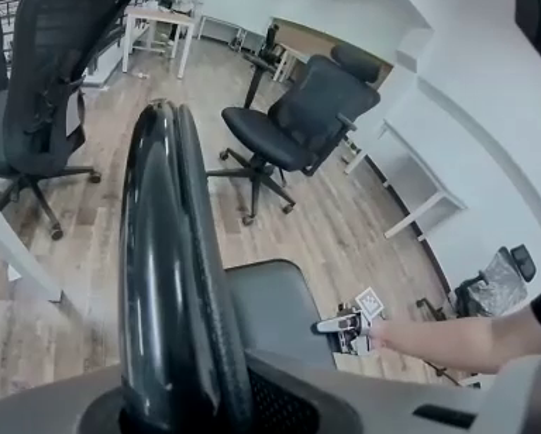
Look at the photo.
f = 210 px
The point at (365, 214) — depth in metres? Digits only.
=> 2.2
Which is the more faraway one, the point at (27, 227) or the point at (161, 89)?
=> point at (161, 89)
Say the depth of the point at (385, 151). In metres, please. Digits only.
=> 3.2
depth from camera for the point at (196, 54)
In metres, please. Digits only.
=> 3.7
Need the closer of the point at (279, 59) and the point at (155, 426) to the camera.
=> point at (155, 426)
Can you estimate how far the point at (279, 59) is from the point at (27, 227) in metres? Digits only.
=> 5.5
